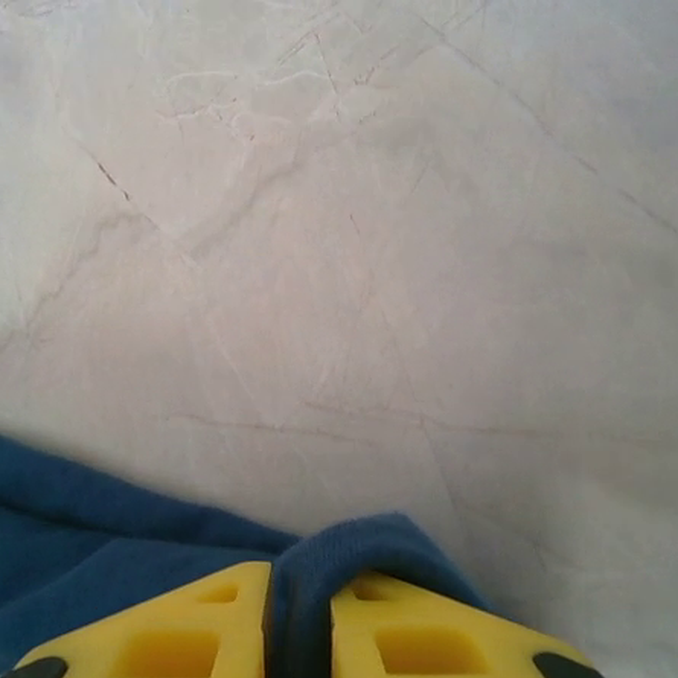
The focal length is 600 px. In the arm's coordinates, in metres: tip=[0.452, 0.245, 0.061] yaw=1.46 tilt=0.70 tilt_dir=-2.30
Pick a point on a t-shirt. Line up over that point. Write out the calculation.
T-shirt: at (34, 534)
Where the gripper would land: (411, 516)
Gap right in the image ≈ -0.122 m
Gap up in the image ≈ -0.024 m
Image right, in the arm's axes = (cos(yaw), sin(yaw)) = (cos(1.46), sin(1.46)) = (0.111, 0.994)
Image up, in the arm's axes = (-sin(yaw), cos(yaw)) = (-0.994, 0.111)
Move = gap right · image right + gap up · image up = -0.122 · (0.111, 0.994) + (-0.024) · (-0.994, 0.111) = (0.010, -0.124) m
Target = tip + move = (0.452, 0.245) + (0.010, -0.124) = (0.462, 0.121) m
Length of the move = √(0.010² + (-0.124)²) = 0.124 m
Already lined up (within 0.02 m)? 0.124 ≥ 0.02, so no
